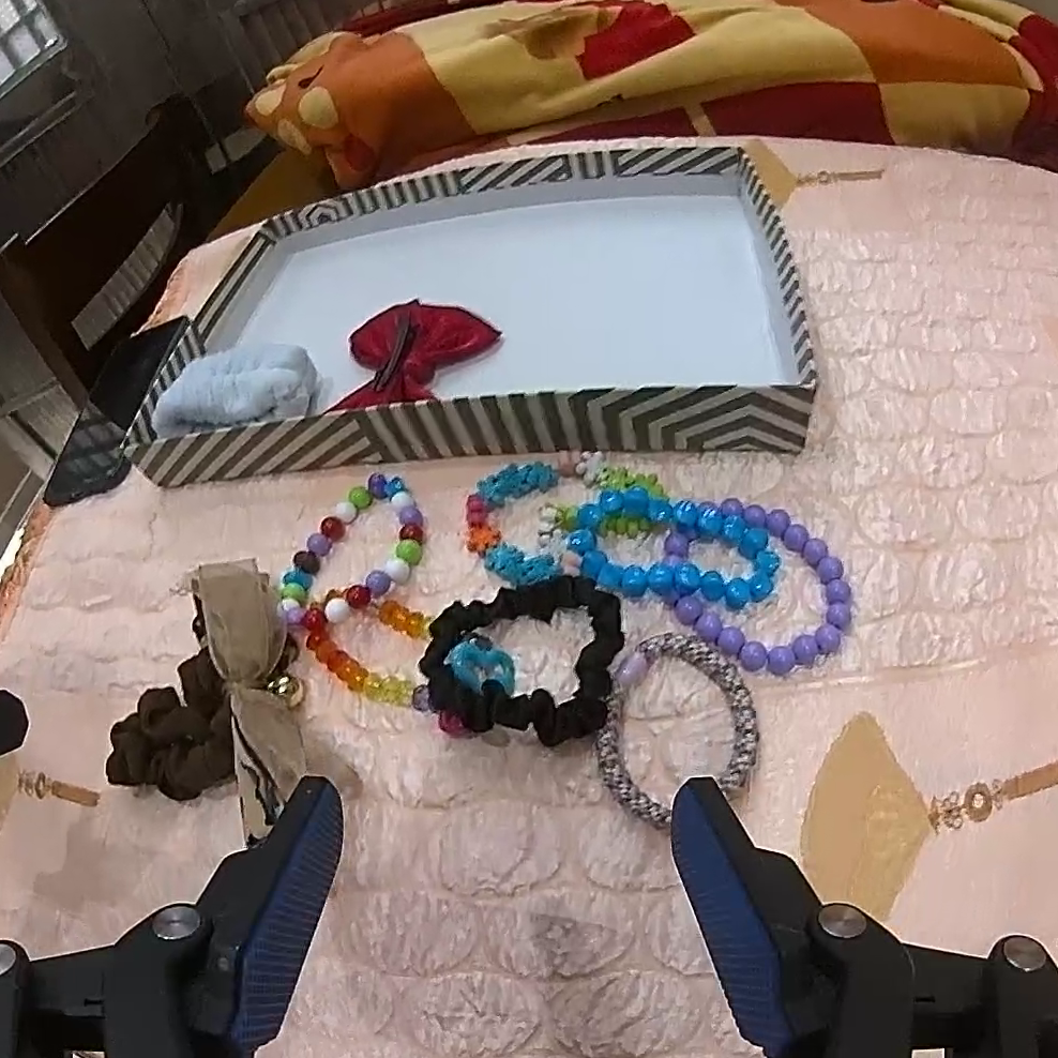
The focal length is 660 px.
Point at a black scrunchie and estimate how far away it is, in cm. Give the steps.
Location: (487, 706)
Opposite edges: (432, 638), (609, 669)
Size in the image = sqrt((609 - 432)**2 + (669 - 638)**2) = 180 px
Actual size ~ 5.9 cm
Depth = focal length * actual size / size in the image = 660 * 5.9 / 180 = 21.6 cm
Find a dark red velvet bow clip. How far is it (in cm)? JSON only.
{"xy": [416, 338], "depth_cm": 29.8}
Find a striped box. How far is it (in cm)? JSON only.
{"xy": [653, 416], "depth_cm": 23.1}
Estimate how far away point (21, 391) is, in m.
0.978
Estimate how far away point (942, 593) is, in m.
0.196
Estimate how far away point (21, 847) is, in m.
0.239
